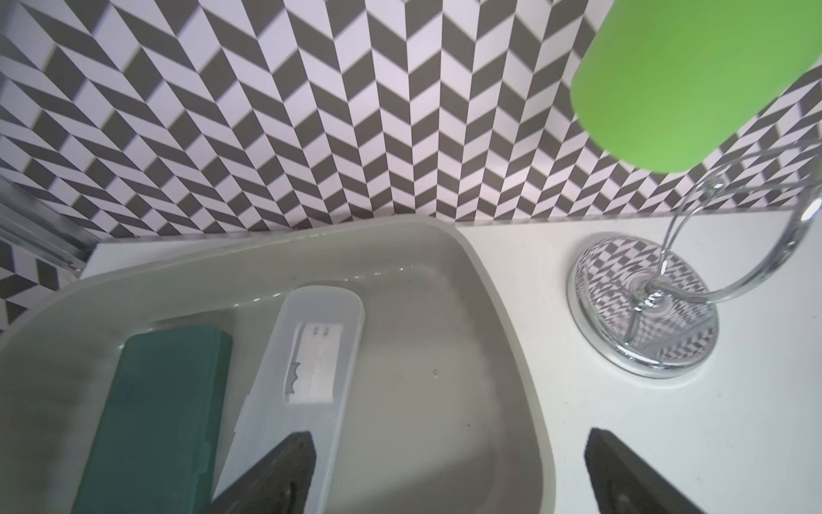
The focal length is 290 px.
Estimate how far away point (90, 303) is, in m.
0.25
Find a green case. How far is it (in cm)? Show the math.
Pixel: (150, 466)
Opposite edges: (102, 414), (218, 430)
Apparent size = sqrt((218 - 102)^2 + (430 - 414)^2) = 117 px
True size: about 9.6 cm
Depth = focal length * true size / apparent size = 290 * 9.6 / 117 = 23.8 cm
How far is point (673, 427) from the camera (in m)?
0.26
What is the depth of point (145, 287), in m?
0.26
